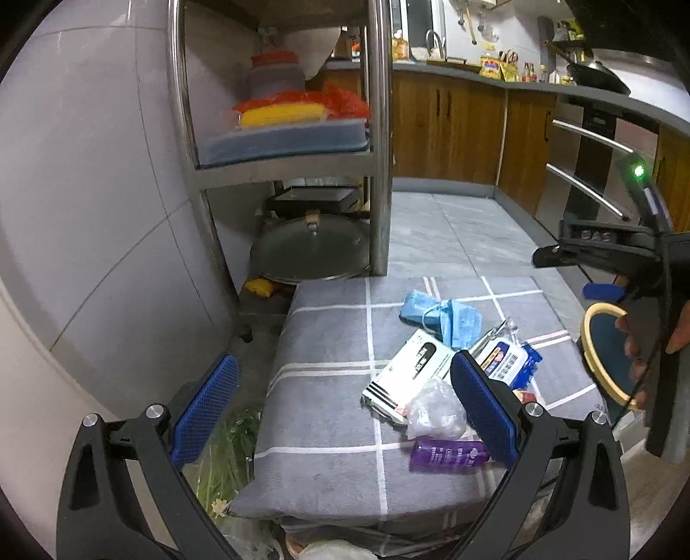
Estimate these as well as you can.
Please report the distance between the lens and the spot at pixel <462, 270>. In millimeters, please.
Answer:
909 mm
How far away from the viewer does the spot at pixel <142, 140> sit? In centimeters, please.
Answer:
31 cm
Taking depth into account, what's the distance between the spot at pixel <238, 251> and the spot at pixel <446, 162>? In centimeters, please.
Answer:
128 cm
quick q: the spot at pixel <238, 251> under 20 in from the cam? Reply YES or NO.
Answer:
NO
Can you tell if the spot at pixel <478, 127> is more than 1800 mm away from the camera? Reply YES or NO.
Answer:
NO
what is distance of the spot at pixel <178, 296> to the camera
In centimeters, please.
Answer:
47 cm
